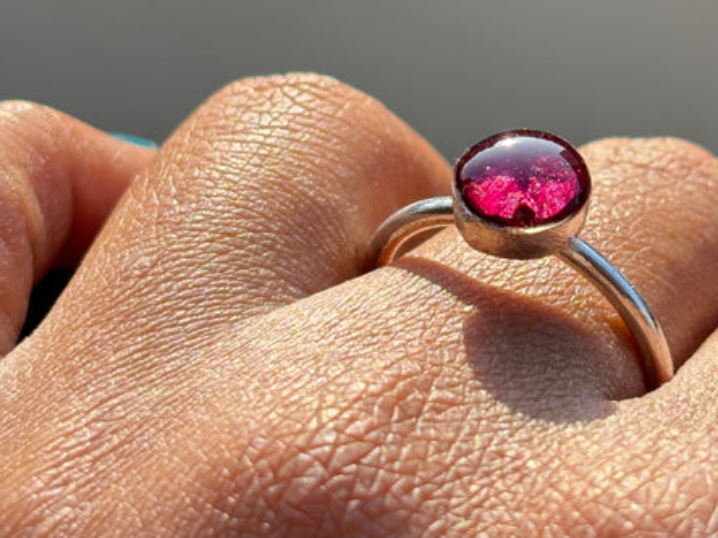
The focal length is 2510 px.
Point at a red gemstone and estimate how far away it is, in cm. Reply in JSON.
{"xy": [523, 178], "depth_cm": 16.4}
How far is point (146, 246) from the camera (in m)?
0.17
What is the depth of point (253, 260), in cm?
16.8
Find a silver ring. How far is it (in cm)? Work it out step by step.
Pixel: (527, 223)
Edges: (453, 178), (673, 362)
Size in pixels = √((673 - 453)² + (362 - 178)²) = 287 px
True size ≈ 1.9 cm
Depth = focal length × true size / size in pixels = 2510 × 1.9 / 287 = 16.6 cm
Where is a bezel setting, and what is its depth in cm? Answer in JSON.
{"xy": [515, 167], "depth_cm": 16.4}
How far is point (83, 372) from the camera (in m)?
0.16
